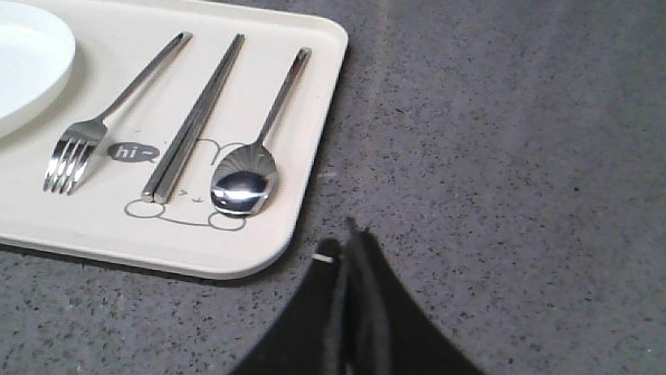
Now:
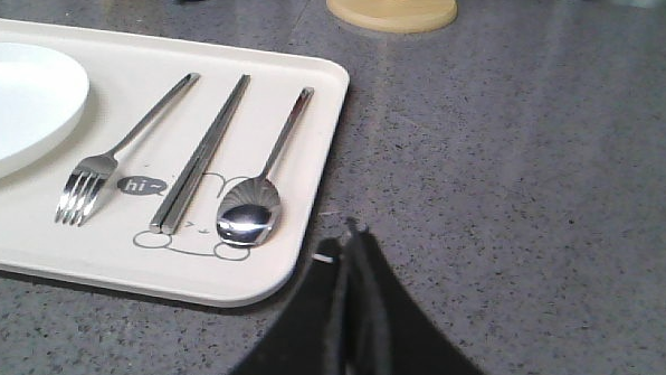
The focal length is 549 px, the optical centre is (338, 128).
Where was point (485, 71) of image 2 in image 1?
[490, 29]
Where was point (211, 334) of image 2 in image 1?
[206, 306]
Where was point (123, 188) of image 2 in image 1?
[114, 155]
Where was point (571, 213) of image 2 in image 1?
[576, 180]
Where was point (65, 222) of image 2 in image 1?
[54, 190]
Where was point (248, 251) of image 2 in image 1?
[244, 220]
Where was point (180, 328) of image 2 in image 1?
[174, 301]
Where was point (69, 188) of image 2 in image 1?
[57, 155]
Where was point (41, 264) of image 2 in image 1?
[30, 235]
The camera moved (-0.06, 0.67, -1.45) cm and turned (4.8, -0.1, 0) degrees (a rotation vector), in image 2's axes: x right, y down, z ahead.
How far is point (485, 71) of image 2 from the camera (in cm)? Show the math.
In image 1: (490, 29)
Lens distortion: small
With the camera's turn undone = (490, 29) rotated by (-4.8, 0.1, 0) degrees = (489, 76)
Disparity in y = 76 - 71 = 5 px, too small to triangulate
Depth ≈ 51.6 cm
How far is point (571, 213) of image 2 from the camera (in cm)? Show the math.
In image 1: (576, 180)
Lens distortion: small
With the camera's turn undone = (576, 180) rotated by (-4.8, 0.1, 0) degrees = (580, 227)
Disparity in y = 227 - 213 = 14 px
Pixels from centre = 227 - 128 = 99 px
Depth = (focal length · move down - pixels from centre · move ahead) / disparity = (549 · 0.67 - 99 · (-1.45)) / 14 = (367.83 - (-143.55)) / 14 = 511.38 / 14 = 36.5 cm
